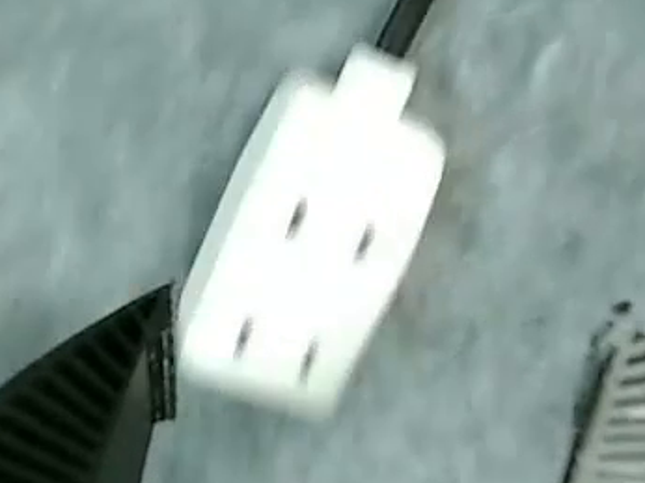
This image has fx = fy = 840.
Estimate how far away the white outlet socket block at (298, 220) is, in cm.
14.8
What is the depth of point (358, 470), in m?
0.180
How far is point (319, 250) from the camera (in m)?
0.148
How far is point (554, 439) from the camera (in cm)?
17.8
